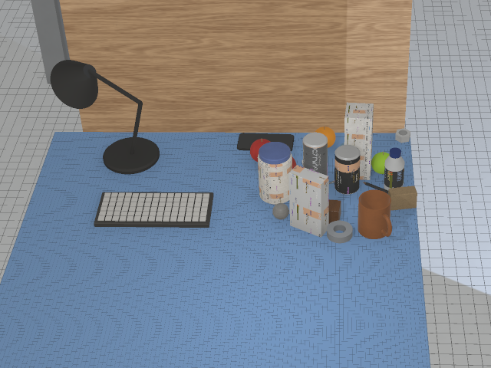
the mug at pixel (374,215) camera distance: 2.56 m
the box at pixel (309,200) depth estimate: 2.57 m
the point at (206,211) camera distance: 2.70 m
depth reading for the keyboard at pixel (154,209): 2.72 m
the can at pixel (315,152) distance from lens: 2.74 m
more distant: the point at (51,234) or the point at (202,8): the point at (202,8)
